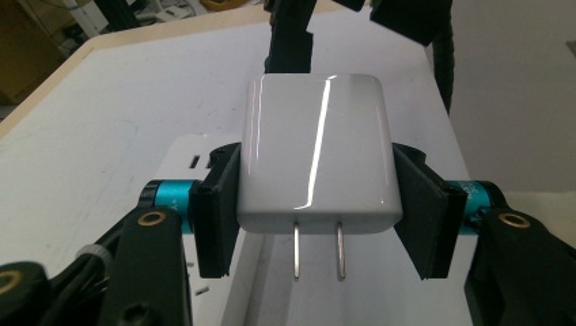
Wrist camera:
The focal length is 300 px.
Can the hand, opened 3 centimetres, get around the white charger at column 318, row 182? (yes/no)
no
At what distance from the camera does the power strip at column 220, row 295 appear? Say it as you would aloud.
fifteen centimetres
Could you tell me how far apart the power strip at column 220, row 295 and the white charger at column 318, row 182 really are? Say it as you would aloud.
ten centimetres
